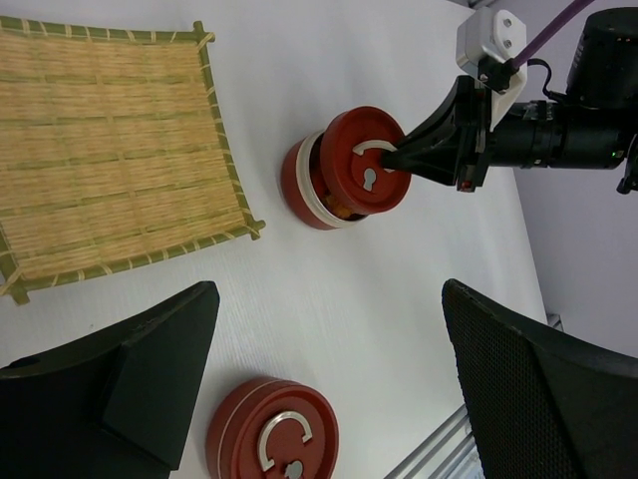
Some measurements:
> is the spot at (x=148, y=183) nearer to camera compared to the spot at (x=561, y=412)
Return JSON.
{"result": false}
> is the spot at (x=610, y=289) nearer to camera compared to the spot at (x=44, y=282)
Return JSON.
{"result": false}
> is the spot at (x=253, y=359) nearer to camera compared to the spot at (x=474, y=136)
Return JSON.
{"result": false}
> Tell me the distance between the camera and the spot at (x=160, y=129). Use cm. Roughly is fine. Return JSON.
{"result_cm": 37}
